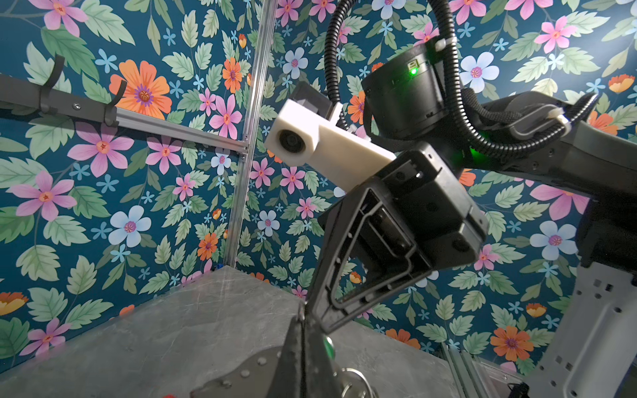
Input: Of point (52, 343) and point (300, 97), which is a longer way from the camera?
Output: Point (52, 343).
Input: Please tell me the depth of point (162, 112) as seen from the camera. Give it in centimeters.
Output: Around 49.6 centimeters.
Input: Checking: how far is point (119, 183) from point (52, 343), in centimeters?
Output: Around 29.1 centimeters.
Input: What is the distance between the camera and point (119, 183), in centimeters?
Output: Around 45.5 centimeters.
